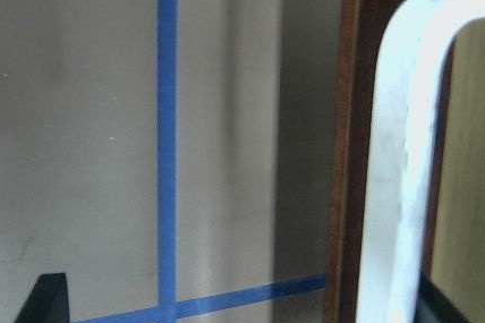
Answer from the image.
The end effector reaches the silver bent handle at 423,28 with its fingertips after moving 45 mm right, 76 mm up and 27 mm back.
